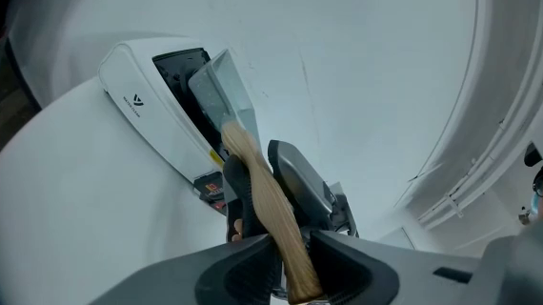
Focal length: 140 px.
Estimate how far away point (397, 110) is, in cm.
57.9
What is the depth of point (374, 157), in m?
0.797
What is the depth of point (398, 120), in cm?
63.2
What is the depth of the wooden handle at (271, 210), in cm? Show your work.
Physical size ≈ 2.2 cm
Edge pixels: (258, 216), (289, 203)
Size in the image = sqrt((289 - 258)^2 + (216 - 203)^2) = 34 px
Distance from the camera = focal length * physical size / size in the image = 140 * 2.2 / 34 = 9.1 cm
